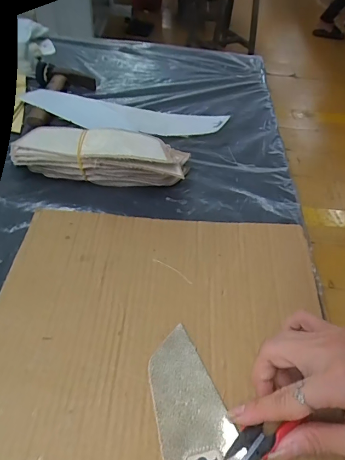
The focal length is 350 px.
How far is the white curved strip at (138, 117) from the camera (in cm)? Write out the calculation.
Edges: (20, 99), (220, 129)
True size ≈ 28.4 cm
Apparent size = √((220 - 20)² + (129 - 99)²) = 202 px
Depth = focal length · true size / apparent size = 350 · 28.4 / 202 = 49.2 cm
